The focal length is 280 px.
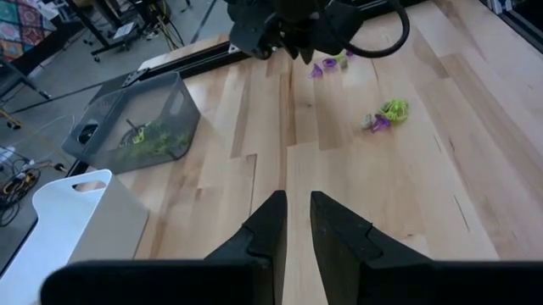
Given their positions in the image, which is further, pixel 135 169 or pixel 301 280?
pixel 135 169

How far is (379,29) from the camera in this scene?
474mm

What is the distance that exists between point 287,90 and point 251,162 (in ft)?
0.494

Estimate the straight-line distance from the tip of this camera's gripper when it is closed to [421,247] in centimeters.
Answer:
18.5

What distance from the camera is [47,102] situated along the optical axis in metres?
3.648

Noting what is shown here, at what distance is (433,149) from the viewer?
0.962ft

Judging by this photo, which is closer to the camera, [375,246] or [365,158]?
[375,246]

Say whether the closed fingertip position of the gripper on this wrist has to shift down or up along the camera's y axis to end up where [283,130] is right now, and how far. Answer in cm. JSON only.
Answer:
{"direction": "up", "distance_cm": 5.4}

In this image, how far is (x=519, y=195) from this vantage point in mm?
236

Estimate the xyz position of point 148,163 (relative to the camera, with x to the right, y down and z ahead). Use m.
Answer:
(-0.206, 0.013, 0.449)

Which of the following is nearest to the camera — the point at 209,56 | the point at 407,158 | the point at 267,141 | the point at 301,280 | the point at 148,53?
the point at 301,280

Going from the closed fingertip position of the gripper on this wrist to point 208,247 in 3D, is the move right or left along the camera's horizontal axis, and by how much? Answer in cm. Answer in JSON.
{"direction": "left", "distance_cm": 8.5}

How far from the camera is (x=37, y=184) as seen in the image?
7.663 ft

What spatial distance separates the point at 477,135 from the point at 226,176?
0.979ft

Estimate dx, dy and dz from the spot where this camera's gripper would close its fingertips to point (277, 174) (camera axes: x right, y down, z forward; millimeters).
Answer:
(-5, 5, 238)

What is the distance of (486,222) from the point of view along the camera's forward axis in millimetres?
232

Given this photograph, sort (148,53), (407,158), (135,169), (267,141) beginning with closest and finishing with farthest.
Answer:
(407,158) → (267,141) → (135,169) → (148,53)

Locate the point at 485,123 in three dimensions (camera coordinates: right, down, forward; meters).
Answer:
(0.226, -0.034, 0.291)

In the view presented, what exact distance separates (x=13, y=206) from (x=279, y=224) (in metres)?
3.053

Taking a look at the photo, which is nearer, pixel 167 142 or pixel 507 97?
pixel 507 97

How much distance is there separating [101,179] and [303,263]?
0.899ft

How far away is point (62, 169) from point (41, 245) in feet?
8.252

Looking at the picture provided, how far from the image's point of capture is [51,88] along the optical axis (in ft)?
13.031

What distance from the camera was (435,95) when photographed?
34.0 centimetres

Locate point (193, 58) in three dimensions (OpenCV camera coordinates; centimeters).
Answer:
(-18.8, -22.6, 64.2)

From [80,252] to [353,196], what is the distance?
0.935 feet

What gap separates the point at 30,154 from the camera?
2776 millimetres
